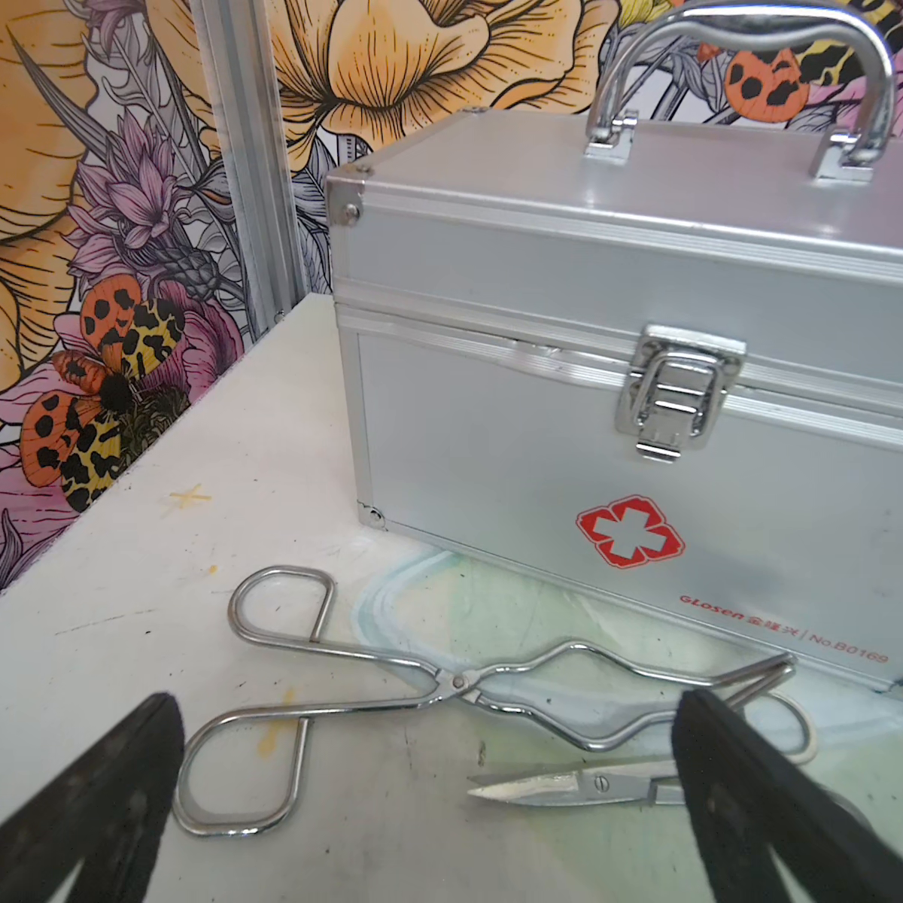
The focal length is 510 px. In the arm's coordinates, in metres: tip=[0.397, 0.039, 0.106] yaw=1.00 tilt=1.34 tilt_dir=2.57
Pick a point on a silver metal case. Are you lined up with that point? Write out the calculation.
Silver metal case: pixel (823, 393)
Where the gripper would land, going straight down: (432, 873)
Error right in the image ≈ 0.114 m
Error up in the image ≈ 0.079 m
Image right, in the arm's axes = (cos(yaw), sin(yaw)) = (cos(1.00), sin(1.00)) = (0.540, 0.841)
Image up, in the arm's axes = (-sin(yaw), cos(yaw)) = (-0.841, 0.540)
Move = error right · image right + error up · image up = 0.114 · (0.540, 0.841) + 0.079 · (-0.841, 0.540) = (-0.005, 0.139) m
New position = tip + move = (0.397, 0.039) + (-0.005, 0.139) = (0.392, 0.178) m
Length of the move = √((-0.005)² + 0.139²) = 0.139 m
Lined up (within 0.02 m)? 0.139 ≥ 0.02, so no
